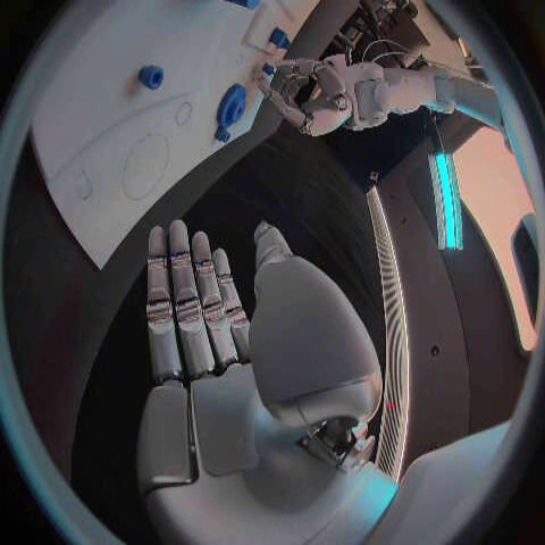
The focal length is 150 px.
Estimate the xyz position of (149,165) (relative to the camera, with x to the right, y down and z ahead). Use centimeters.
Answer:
(-13.0, -9.4, 12.0)

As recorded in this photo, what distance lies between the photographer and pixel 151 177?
0.14 meters

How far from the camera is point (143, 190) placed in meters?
0.13

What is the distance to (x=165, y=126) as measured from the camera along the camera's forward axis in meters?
0.11

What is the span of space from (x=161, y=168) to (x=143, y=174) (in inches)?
1.19

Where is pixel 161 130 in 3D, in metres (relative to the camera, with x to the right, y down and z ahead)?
(-0.108, -0.116, 0.105)

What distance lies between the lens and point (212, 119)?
171mm

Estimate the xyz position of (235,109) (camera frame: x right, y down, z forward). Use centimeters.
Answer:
(-5.0, -19.7, 17.6)

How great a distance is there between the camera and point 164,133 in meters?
0.11

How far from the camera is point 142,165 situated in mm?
110

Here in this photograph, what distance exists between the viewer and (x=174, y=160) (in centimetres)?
15.7

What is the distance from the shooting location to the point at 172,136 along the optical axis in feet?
0.41

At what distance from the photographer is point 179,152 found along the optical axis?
0.16m
